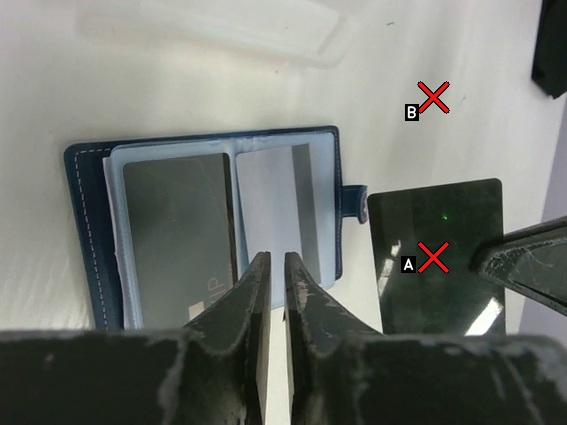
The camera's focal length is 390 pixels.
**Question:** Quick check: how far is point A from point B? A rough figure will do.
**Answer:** 8 inches

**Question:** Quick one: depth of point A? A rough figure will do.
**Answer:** 6 inches

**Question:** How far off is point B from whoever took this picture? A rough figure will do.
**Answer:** 13 inches

